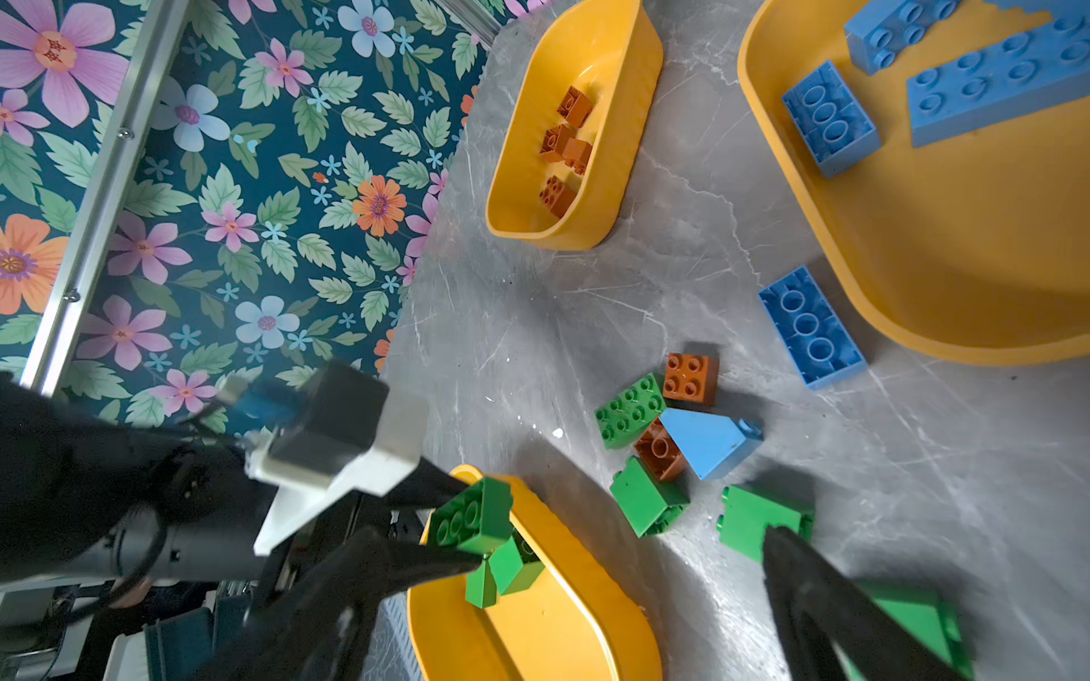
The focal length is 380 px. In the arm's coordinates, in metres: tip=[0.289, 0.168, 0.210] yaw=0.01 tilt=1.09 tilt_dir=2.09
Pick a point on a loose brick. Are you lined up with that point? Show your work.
Loose brick: at (920, 619)
Going straight down, the gripper lands at: (793, 523)
Gap right in the image ≈ 0.050 m
Gap up in the image ≈ -0.033 m
Image right, in the arm's axes = (cos(yaw), sin(yaw)) = (cos(0.01), sin(0.01)) = (1.000, 0.010)
Image up, in the arm's axes = (-sin(yaw), cos(yaw)) = (-0.010, 1.000)
Move = gap right × image right + gap up × image up = 0.050 × (1.000, 0.010) + (-0.033) × (-0.010, 1.000) = (0.050, -0.033) m
Goal = tip + move = (0.289, 0.168) + (0.050, -0.033) = (0.339, 0.135) m
Length of the move = √(0.050² + (-0.033)²) = 0.060 m
Lined up (within 0.02 m)? 0.060 ≥ 0.02, so no
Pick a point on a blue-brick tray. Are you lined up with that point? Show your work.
Blue-brick tray: at (944, 265)
Going straight down, the gripper lands at: (793, 523)
Gap right in the image ≈ 0.103 m
Gap up in the image ≈ 0.118 m
Image right, in the arm's axes = (cos(yaw), sin(yaw)) = (cos(0.01), sin(0.01)) = (1.000, 0.010)
Image up, in the arm's axes = (-sin(yaw), cos(yaw)) = (-0.010, 1.000)
Move = gap right × image right + gap up × image up = 0.103 × (1.000, 0.010) + 0.118 × (-0.010, 1.000) = (0.102, 0.119) m
Goal = tip + move = (0.289, 0.168) + (0.102, 0.119) = (0.391, 0.287) m
Length of the move = √(0.102² + 0.119²) = 0.157 m
Lined up (within 0.02 m)? 0.157 ≥ 0.02, so no
